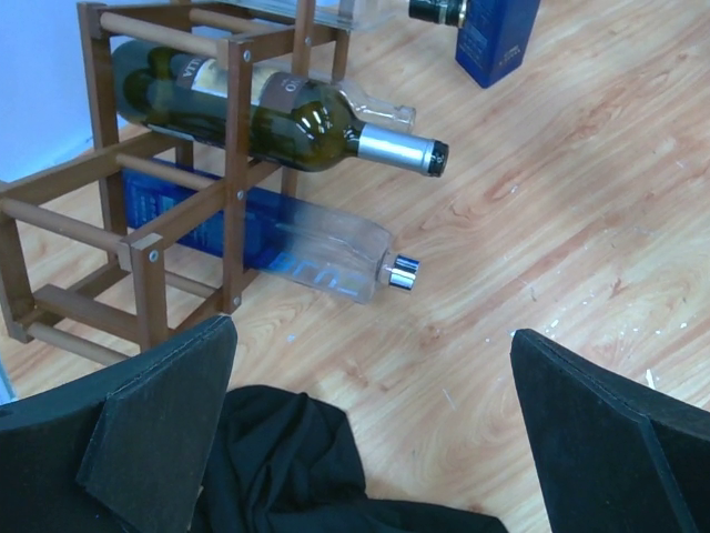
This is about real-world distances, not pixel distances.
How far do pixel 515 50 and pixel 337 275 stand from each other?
326 millimetres

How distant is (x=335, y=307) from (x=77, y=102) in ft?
1.309

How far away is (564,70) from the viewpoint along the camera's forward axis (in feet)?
1.813

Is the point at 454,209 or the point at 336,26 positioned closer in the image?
the point at 336,26

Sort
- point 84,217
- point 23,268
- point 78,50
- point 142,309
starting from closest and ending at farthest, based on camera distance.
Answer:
point 142,309
point 23,268
point 78,50
point 84,217

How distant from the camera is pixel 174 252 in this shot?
551mm

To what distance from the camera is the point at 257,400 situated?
0.489 m

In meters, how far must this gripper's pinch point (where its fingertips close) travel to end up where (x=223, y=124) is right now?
0.294

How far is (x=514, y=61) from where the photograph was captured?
541 millimetres

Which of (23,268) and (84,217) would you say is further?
(84,217)

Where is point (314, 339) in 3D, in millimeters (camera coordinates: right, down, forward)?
(-42, 77, 507)

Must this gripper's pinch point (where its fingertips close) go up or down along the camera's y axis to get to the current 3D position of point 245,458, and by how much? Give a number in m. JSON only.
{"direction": "down", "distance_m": 0.154}

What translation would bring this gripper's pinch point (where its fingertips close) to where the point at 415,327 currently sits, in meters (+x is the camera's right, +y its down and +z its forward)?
(0.058, 0.043, 0.347)

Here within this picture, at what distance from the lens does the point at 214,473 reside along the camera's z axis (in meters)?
0.441

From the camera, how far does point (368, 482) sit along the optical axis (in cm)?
46.2

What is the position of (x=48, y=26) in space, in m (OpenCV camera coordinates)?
(-0.310, -0.243, 0.494)

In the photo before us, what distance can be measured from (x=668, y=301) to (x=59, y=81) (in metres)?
0.698

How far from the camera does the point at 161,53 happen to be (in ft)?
1.324

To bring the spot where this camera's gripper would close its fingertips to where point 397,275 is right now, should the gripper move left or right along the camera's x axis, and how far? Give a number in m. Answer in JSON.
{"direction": "right", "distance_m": 0.033}

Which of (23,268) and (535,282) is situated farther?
(535,282)

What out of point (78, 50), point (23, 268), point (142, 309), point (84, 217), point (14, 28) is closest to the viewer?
point (142, 309)

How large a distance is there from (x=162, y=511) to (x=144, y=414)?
0.025 meters

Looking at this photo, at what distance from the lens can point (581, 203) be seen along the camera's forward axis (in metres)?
0.508

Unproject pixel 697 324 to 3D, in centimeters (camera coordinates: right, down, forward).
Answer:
(34.1, 5.8, 45.9)

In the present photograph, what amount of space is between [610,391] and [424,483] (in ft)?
1.347

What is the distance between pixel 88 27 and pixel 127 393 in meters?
0.362

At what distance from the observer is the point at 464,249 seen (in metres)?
0.512
